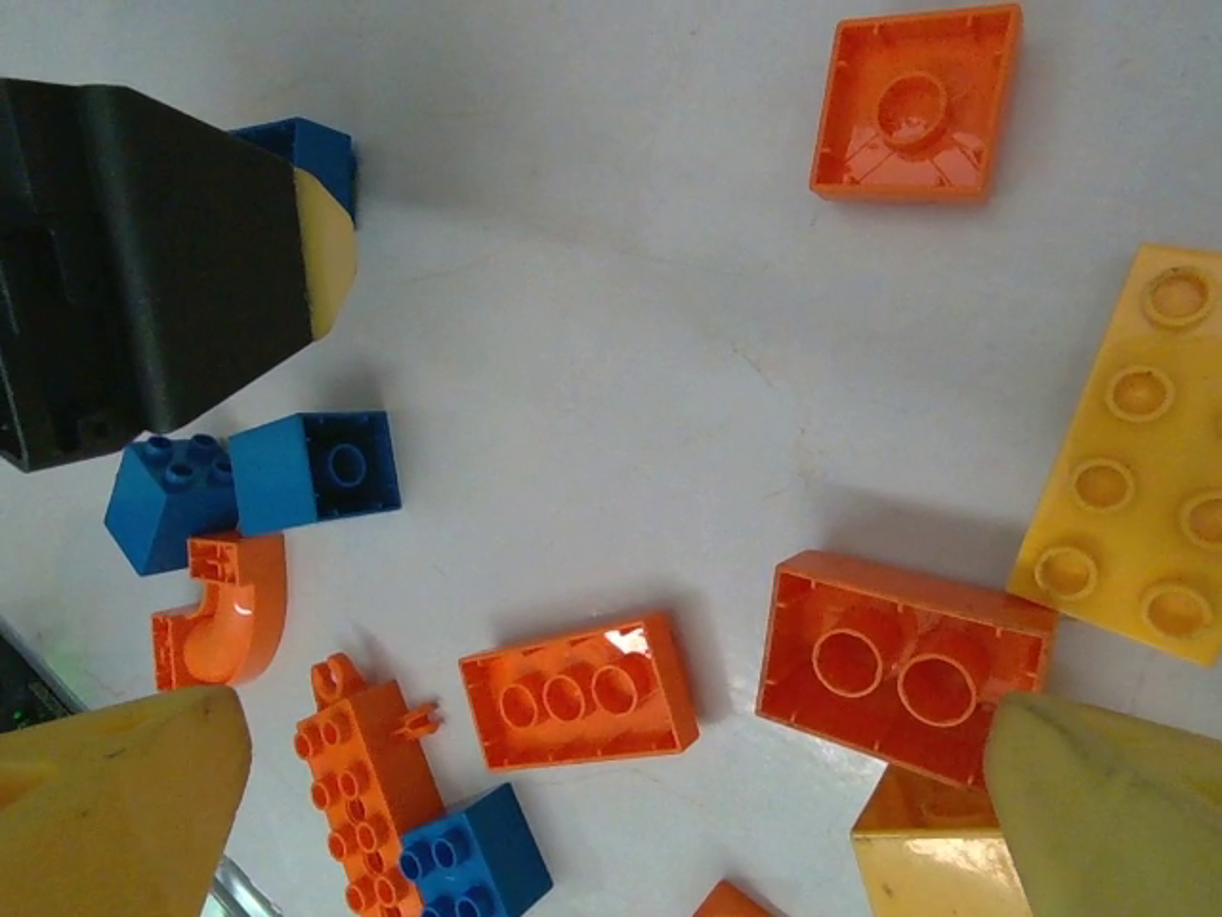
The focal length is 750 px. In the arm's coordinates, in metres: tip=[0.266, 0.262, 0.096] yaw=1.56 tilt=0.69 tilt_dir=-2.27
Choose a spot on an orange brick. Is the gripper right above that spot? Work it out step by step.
Orange brick: pixel (902, 669)
Where the gripper would land: (784, 619)
Gap right in the picture ≈ 0.021 m
Gap up in the picture ≈ -0.007 m
Picture right, in the arm's axes = (cos(yaw), sin(yaw)) = (cos(1.56), sin(1.56)) = (0.011, 1.000)
Picture up, in the arm's axes = (-sin(yaw), cos(yaw)) = (-1.000, 0.011)
Move = gap right × picture right + gap up × picture up = 0.021 × (0.011, 1.000) + (-0.007) × (-1.000, 0.011) = (0.007, 0.021) m
Goal = tip + move = (0.266, 0.262) + (0.007, 0.021) = (0.273, 0.283) m
Length of the move = √(0.007² + 0.021²) = 0.022 m
Lined up (within 0.02 m)? 0.022 ≥ 0.02, so no
